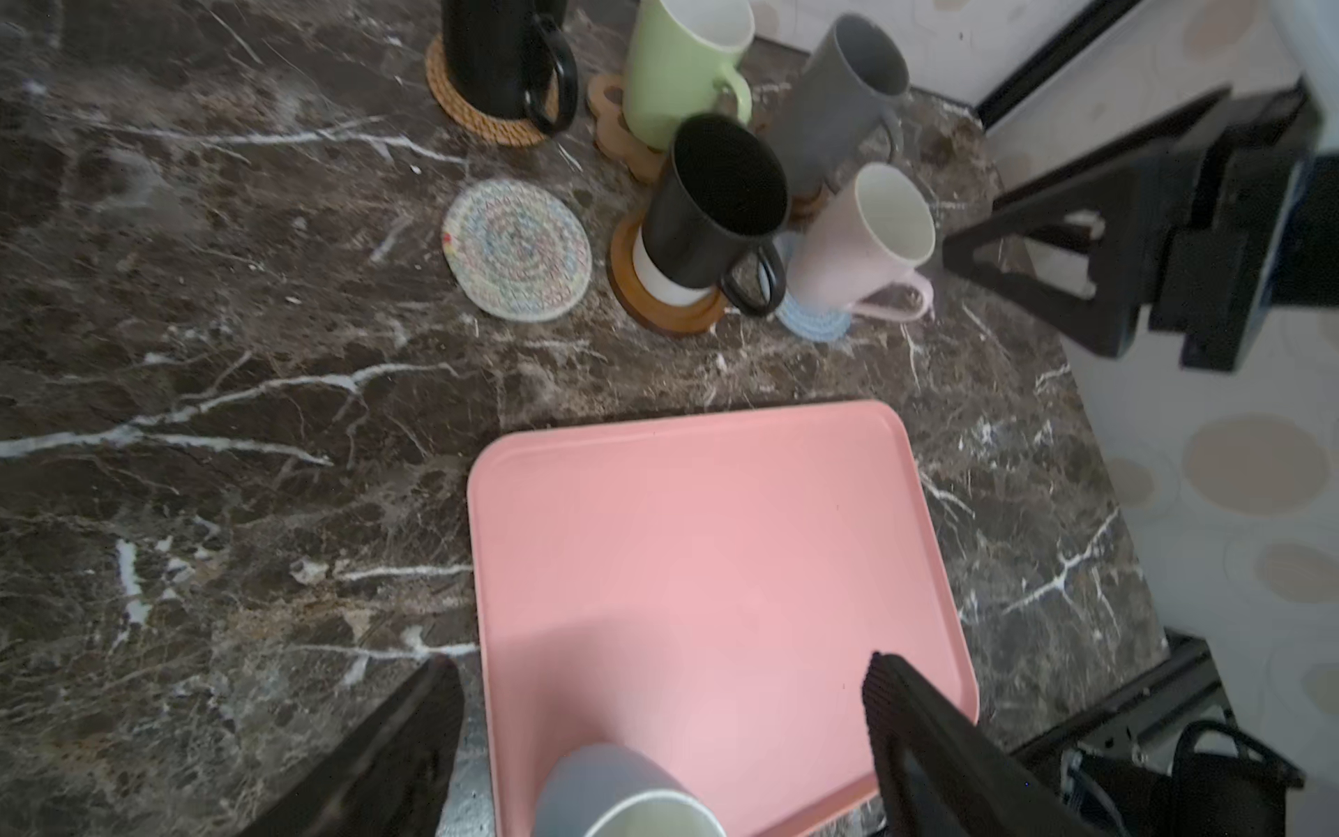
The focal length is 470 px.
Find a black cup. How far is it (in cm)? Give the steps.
Position in the image: (708, 178)
Edges: (656, 187), (778, 230)
Apparent size = sqrt((778 - 656)**2 + (230 - 187)**2) = 129 px
Physical size ~ 8.7 cm
Distance from the camera = focal length * physical size / apparent size = 470 * 8.7 / 129 = 31.7 cm
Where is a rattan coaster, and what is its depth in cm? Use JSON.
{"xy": [504, 132], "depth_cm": 36.5}
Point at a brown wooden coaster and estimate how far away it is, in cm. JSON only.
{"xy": [676, 321], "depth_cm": 37.4}
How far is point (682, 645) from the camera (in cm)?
31.7
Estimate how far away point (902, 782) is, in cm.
8.3
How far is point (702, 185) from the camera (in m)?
0.35
